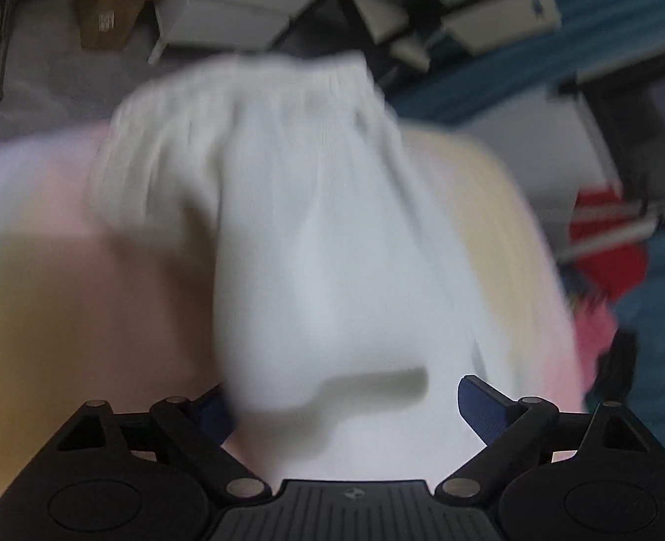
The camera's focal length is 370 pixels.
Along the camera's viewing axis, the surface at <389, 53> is 1.09 metres out.
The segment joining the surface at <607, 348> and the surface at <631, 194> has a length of 0.74 metres.
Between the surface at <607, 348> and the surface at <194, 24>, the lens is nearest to the surface at <194, 24>.
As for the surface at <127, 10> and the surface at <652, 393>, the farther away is the surface at <652, 393>.
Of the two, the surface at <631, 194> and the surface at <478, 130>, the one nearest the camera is the surface at <631, 194>.
